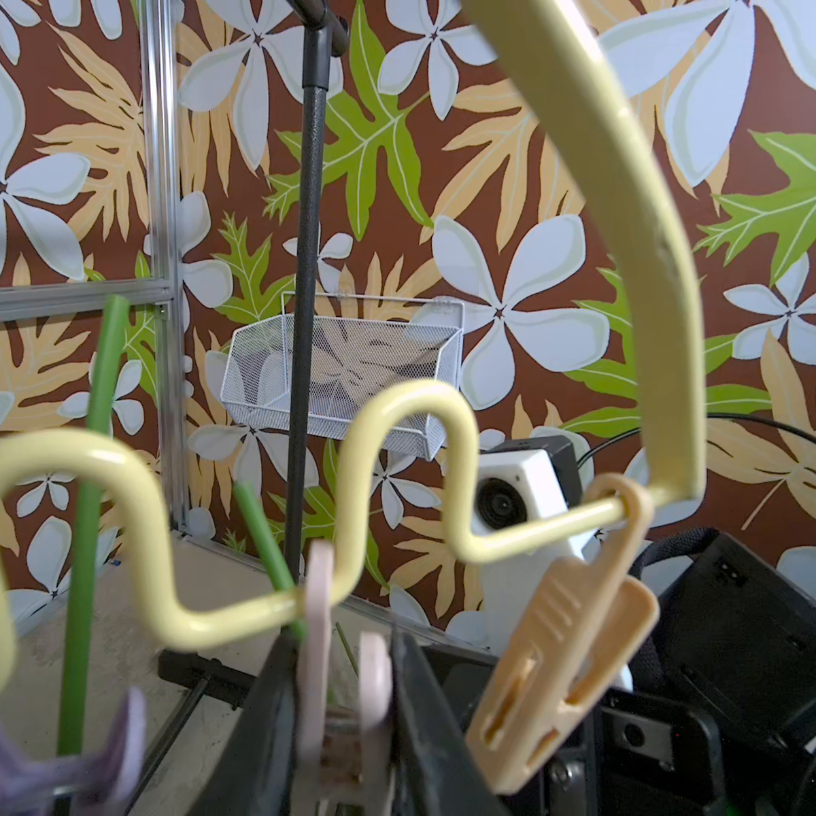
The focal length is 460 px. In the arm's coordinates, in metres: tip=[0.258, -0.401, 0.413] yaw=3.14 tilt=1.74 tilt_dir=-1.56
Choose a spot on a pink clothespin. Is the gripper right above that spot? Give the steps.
Pink clothespin: pixel (317, 622)
Going straight down, the gripper lands at: (349, 659)
Error right in the picture ≈ -0.007 m
Error up in the picture ≈ -0.011 m (as if seen from straight overhead; perspective puts the point's pixel above the landing spot)
Picture right, in the arm's axes = (cos(yaw), sin(yaw)) = (cos(3.14), sin(3.14)) = (-1.000, 0.002)
Picture up, in the arm's axes = (-sin(yaw), cos(yaw)) = (-0.002, -1.000)
Move = error right · picture right + error up · picture up = -0.007 · (-1.000, 0.002) + (-0.011) · (-0.002, -1.000) = (0.007, 0.011) m
New position = tip + move = (0.258, -0.401) + (0.007, 0.011) = (0.265, -0.390) m
Distance to move = √(0.007² + 0.011²) = 0.013 m
Lined up (within 0.02 m)? 0.013 < 0.02, so yes
